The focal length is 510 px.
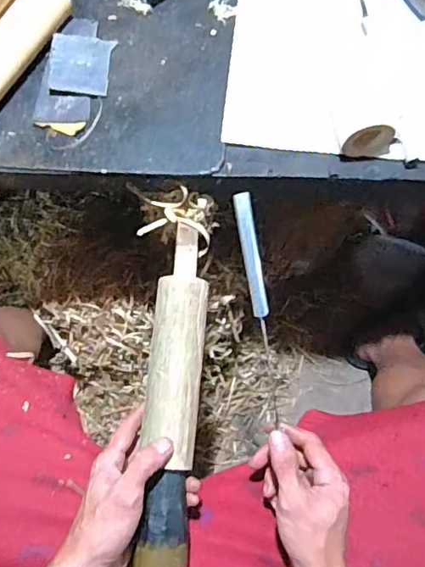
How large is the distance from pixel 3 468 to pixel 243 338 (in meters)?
0.541

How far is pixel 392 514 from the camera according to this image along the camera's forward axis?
19.57 inches

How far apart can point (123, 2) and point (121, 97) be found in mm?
127

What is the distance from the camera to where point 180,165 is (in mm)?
508

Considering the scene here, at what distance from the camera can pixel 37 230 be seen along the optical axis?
0.909 m

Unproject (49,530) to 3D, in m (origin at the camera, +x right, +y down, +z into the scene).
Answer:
(-0.158, 0.240, 0.477)

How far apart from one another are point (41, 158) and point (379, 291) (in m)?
0.771

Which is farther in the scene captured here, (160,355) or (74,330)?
(74,330)

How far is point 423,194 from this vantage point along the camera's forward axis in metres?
1.063

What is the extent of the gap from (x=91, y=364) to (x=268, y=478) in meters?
0.473

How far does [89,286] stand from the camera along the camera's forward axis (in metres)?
0.845

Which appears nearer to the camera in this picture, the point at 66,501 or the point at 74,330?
the point at 66,501

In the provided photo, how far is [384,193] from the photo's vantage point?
1019mm

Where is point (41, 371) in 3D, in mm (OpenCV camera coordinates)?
(-210, 108, 611)

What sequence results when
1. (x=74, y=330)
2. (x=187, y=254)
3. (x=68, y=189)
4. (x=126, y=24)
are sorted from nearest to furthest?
(x=187, y=254) → (x=126, y=24) → (x=74, y=330) → (x=68, y=189)

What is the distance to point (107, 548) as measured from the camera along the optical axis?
0.401 metres

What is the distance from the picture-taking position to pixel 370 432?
54.3 cm

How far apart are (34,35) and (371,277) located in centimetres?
78.1

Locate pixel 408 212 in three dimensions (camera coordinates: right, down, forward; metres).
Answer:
(0.399, -0.144, 1.074)

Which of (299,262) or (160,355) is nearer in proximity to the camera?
(160,355)

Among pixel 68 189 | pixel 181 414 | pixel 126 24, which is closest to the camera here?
pixel 181 414

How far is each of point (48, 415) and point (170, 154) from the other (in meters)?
0.303

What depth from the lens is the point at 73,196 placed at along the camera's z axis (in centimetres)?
94.9
